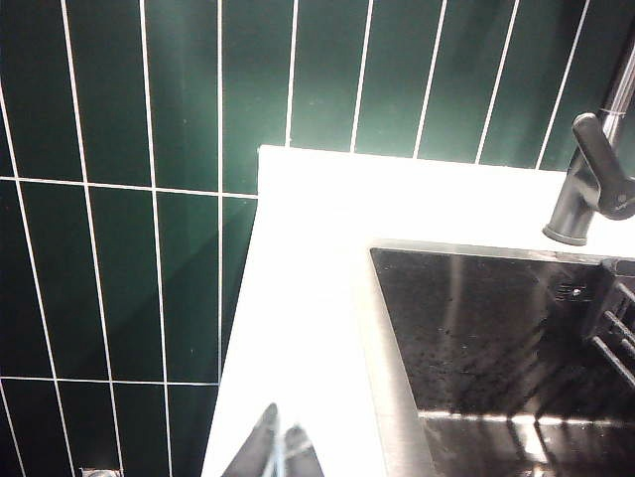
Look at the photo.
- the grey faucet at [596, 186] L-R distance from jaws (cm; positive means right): 26
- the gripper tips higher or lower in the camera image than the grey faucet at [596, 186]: lower
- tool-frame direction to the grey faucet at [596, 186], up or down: down
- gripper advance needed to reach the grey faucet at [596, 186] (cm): 34
